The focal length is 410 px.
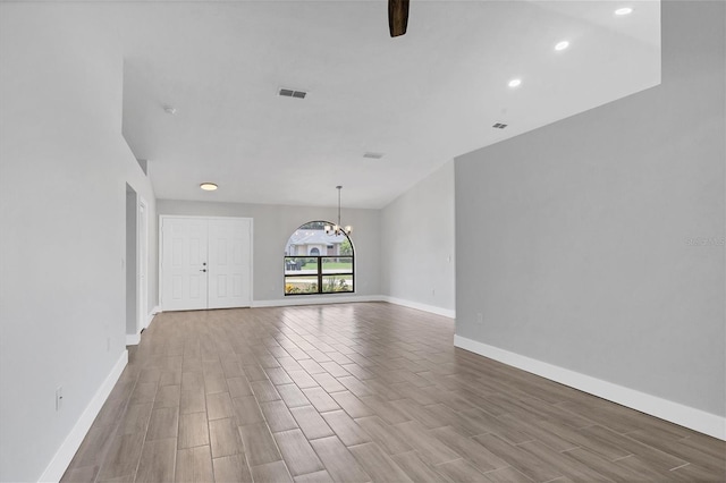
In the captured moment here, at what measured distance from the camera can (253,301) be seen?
366 inches

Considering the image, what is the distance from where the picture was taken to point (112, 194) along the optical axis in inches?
148

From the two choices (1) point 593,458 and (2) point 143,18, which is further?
(2) point 143,18

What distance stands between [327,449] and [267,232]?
7.46 metres

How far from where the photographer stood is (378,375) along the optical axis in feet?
13.0

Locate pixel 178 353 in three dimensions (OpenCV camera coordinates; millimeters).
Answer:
(-2212, 1341, 4906)

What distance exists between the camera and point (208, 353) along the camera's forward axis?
490 centimetres

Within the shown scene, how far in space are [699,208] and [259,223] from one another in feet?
26.7

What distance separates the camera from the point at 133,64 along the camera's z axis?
4148 mm

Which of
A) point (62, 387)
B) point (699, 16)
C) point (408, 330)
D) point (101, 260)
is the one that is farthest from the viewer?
point (408, 330)

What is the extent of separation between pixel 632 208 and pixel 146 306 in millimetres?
6783

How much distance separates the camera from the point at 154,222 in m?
8.41

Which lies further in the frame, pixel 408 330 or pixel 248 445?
pixel 408 330

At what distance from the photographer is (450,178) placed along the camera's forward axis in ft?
25.0

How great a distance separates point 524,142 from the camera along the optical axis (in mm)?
4258

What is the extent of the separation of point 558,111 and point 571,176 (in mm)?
2311

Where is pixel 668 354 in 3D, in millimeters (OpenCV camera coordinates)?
(2205, 814, 2949)

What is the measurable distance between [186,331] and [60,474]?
4309 mm

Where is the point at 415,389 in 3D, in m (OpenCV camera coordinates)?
(0.46, 1.28, 3.55)

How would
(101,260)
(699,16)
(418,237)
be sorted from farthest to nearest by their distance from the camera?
1. (418,237)
2. (101,260)
3. (699,16)

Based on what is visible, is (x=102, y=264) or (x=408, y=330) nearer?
(x=102, y=264)

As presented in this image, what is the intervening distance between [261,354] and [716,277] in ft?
14.0

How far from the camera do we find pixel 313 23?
3.71 m
